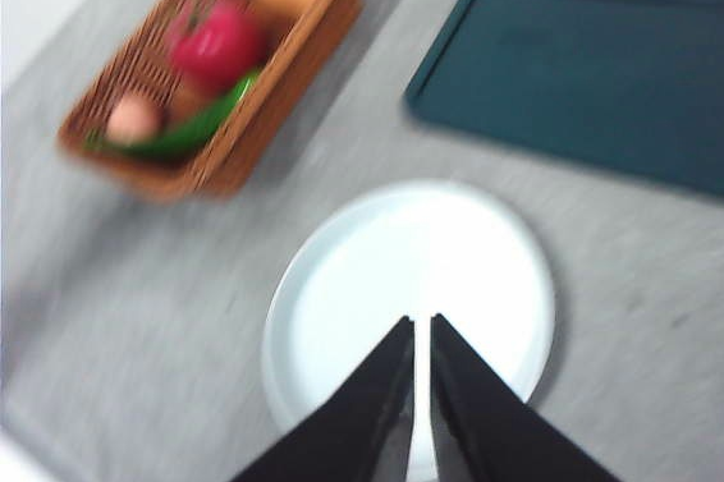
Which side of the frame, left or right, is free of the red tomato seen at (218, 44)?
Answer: Right
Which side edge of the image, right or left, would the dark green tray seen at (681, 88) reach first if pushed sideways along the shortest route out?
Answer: Right
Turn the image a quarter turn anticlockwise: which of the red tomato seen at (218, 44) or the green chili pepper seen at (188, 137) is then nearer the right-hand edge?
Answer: The green chili pepper
